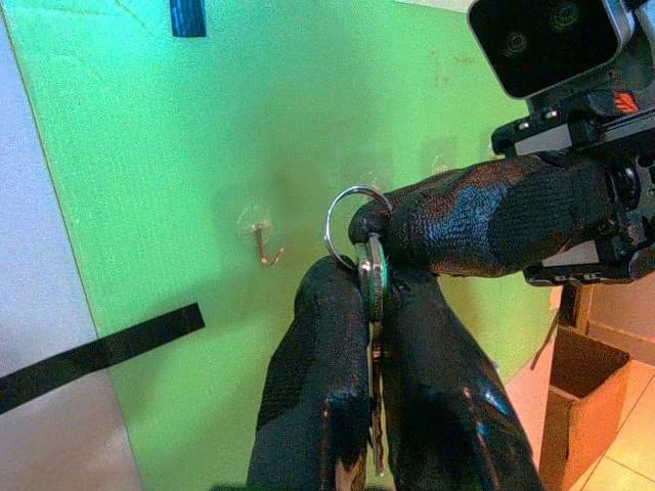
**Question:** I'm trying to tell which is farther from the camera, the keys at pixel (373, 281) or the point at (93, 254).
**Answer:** The point at (93, 254).

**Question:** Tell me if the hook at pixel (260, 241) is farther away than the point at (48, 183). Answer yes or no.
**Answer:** Yes.

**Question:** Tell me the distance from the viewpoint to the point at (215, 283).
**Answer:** 24.5cm.

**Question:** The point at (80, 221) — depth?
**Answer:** 19.4cm.

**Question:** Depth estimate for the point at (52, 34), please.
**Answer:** 17.3cm.

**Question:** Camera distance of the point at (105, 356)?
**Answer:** 21.3cm.

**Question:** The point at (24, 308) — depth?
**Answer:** 18.7cm.

